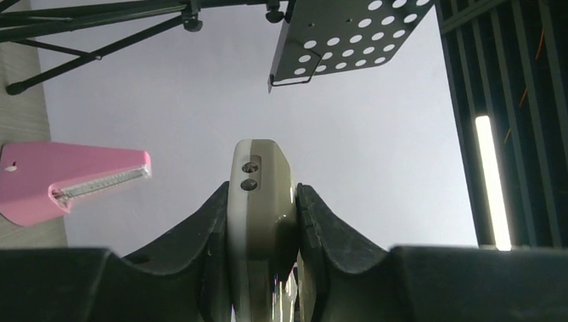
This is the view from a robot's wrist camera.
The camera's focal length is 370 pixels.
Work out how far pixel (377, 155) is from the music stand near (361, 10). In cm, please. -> About 40.5 cm.
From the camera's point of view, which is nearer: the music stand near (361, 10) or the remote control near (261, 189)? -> The remote control.
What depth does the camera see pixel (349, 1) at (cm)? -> About 52.9 cm.
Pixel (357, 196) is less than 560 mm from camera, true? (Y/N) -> N.
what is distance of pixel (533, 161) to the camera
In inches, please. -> About 84.3 in.
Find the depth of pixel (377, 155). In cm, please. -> About 88.6 cm.
